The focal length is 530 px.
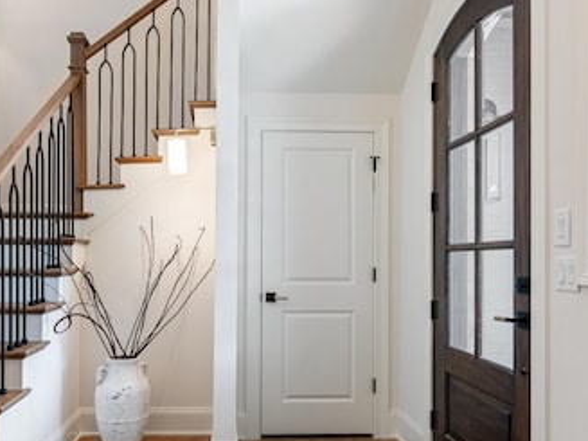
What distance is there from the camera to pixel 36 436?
7.98 ft

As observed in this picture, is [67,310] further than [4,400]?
Yes

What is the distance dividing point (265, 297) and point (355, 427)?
998 mm

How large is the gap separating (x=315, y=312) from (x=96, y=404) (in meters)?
1.41

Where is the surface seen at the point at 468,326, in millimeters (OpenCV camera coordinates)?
(807, 507, 2579)

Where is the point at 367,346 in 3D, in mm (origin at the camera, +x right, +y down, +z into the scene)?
(450, 803, 3382)

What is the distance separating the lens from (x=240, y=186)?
3.28 meters

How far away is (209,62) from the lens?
13.6 ft

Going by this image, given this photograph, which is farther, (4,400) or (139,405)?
(139,405)

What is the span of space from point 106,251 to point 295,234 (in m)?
1.21

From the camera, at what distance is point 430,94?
10.0 ft

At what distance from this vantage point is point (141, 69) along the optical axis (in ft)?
14.4

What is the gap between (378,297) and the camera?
339cm

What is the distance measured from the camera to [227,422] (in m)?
2.71

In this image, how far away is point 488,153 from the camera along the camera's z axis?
2461 millimetres

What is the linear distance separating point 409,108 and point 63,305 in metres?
2.34

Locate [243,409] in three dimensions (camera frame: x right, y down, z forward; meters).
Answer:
(-0.32, 1.18, 3.23)

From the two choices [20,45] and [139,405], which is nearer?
[139,405]

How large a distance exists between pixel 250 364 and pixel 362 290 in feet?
2.76

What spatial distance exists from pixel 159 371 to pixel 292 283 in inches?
40.6

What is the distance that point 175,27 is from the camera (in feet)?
14.4

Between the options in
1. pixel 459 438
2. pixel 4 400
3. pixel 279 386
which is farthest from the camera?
pixel 279 386

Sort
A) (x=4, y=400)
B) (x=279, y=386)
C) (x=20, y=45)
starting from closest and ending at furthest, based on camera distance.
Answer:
(x=4, y=400), (x=279, y=386), (x=20, y=45)
